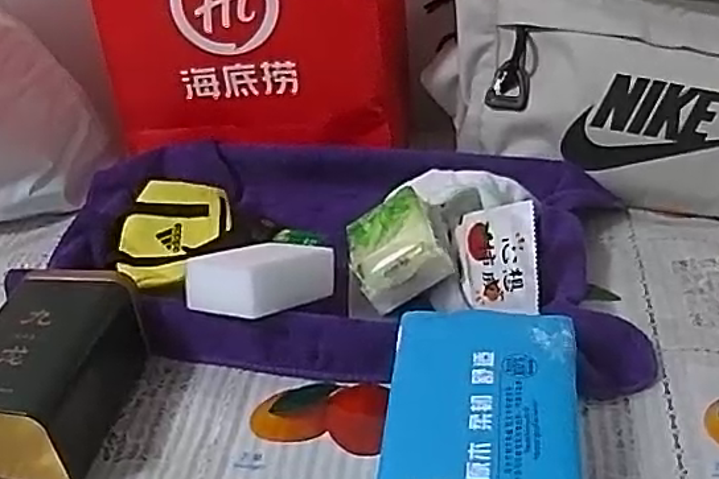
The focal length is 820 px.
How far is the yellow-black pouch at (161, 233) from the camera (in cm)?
56.8
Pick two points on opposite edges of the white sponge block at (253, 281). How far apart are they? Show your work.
Physical size ~ 9.0 cm
Opposite edges: (185, 281), (335, 281)
Apparent size = 335 - 185 = 150 px
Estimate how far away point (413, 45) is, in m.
0.68
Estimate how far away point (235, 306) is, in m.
0.44
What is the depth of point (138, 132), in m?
0.64
